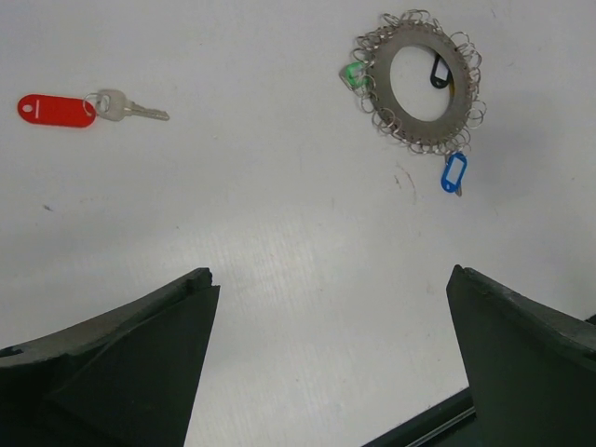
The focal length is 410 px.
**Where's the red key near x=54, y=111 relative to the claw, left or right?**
Left.

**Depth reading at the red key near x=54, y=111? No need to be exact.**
295mm.

